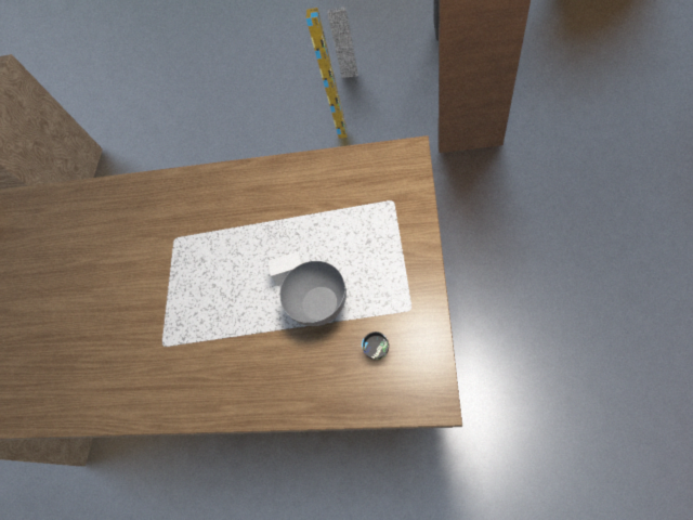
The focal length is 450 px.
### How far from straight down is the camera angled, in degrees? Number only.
29

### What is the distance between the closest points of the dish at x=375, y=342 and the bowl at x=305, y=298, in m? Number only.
0.082

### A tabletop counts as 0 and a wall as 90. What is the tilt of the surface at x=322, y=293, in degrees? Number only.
1

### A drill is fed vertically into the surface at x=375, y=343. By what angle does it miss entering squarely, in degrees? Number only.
0

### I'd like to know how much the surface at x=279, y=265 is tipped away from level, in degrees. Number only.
1

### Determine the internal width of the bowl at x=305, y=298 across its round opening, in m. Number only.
0.160

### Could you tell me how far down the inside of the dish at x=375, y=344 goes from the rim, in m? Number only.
0.021

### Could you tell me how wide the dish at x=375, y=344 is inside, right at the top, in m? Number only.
0.060

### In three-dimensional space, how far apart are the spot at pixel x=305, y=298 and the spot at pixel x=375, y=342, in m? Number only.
0.219

